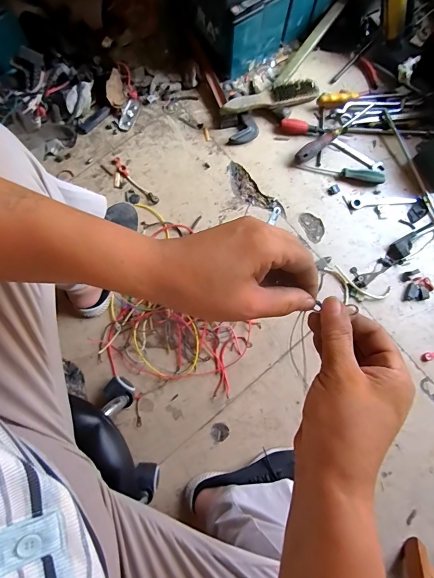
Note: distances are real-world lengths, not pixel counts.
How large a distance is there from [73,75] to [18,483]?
83.5 cm

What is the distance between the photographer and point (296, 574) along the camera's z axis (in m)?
0.219

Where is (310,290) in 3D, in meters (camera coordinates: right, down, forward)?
(0.071, 0.001, 0.258)

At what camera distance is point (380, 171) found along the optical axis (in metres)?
0.774

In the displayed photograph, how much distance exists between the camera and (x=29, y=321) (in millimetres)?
354

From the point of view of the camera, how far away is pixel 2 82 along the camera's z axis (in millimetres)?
730

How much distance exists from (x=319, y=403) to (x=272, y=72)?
84.5 cm

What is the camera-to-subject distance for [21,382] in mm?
358

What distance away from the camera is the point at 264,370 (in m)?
0.696

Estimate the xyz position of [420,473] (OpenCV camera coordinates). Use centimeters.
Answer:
(40.2, 36.5, 66.8)

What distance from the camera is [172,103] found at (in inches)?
31.26

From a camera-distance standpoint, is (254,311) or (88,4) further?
(88,4)

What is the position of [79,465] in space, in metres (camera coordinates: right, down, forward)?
(-0.158, 0.203, 0.389)

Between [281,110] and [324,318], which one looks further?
[281,110]

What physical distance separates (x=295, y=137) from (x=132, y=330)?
1.866 ft

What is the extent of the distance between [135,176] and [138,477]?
2.022ft

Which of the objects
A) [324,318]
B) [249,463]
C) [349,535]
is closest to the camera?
[349,535]

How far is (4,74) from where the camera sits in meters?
0.722

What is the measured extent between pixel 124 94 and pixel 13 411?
0.723 meters

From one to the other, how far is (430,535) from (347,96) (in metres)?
0.931

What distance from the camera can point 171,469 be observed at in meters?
0.662

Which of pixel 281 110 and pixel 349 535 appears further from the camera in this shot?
pixel 281 110

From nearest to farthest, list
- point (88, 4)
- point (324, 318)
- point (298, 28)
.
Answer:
point (324, 318) → point (88, 4) → point (298, 28)
